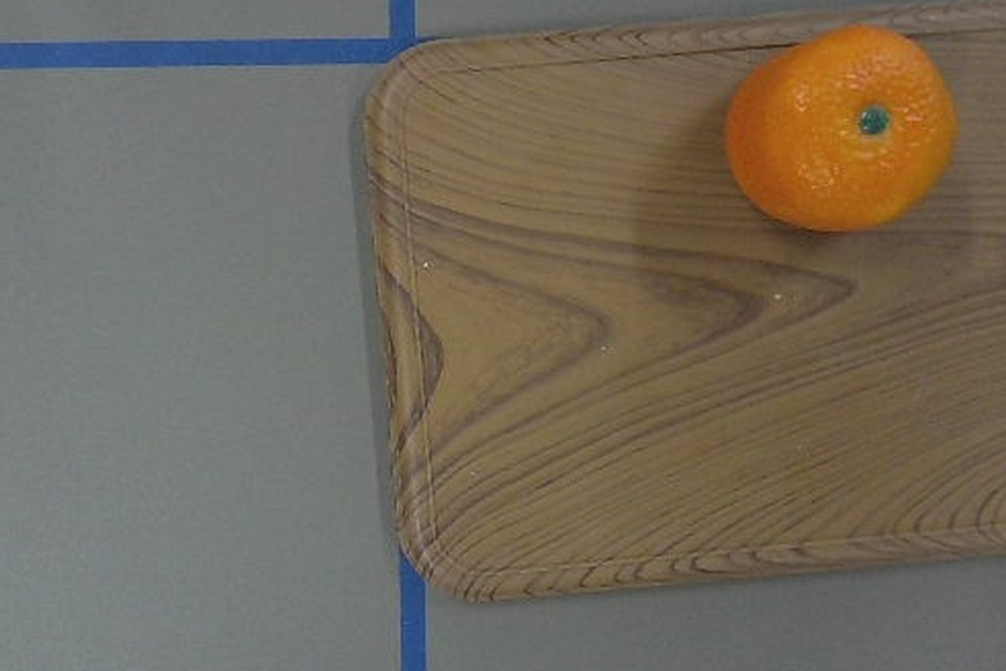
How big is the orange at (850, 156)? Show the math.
Actual size ≈ 6.4 cm
Opposite edges: (803, 44), (879, 223)
Size in pixels = √((879 - 803)² + (223 - 44)²) = 194 px
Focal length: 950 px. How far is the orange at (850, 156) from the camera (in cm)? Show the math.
Depth = focal length · actual size / size in pixels = 950 · 6.4 / 194 = 31.3 cm
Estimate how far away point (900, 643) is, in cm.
37.0
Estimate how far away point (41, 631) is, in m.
0.363
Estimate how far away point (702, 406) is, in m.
0.351
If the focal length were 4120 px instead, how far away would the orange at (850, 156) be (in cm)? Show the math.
Depth = focal length · actual size / size in pixels = 4120 · 6.4 / 194 = 135.9 cm
